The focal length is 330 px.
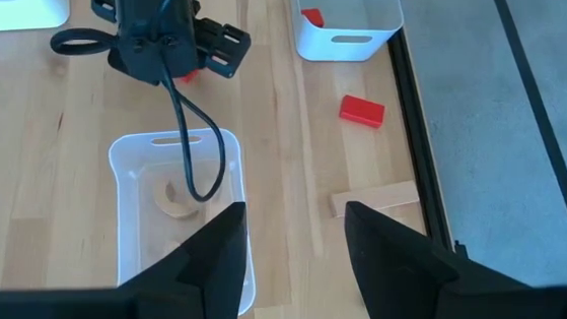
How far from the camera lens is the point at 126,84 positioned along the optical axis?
446 millimetres

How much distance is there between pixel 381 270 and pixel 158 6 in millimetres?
233

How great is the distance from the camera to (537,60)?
5.509ft

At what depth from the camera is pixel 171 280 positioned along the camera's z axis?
57mm

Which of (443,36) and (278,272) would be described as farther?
(443,36)

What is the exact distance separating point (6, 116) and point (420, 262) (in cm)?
52.0

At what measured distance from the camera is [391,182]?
0.469 meters

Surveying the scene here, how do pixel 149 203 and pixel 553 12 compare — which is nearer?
pixel 149 203

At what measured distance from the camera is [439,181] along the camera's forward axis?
1.534 feet

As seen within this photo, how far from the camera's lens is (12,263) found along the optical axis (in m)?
0.360

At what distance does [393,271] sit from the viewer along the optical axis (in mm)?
77

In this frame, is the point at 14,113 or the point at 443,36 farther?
the point at 443,36

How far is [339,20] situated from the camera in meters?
0.537

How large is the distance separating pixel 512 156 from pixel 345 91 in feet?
4.418

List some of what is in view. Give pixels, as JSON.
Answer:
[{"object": "clear plastic tray", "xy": [137, 216]}]

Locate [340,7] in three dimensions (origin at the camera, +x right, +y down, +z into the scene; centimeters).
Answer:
(9.2, -24.8, 54.5)

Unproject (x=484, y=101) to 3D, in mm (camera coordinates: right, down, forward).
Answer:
(918, -267, 1550)

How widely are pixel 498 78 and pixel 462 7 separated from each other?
41.2 centimetres
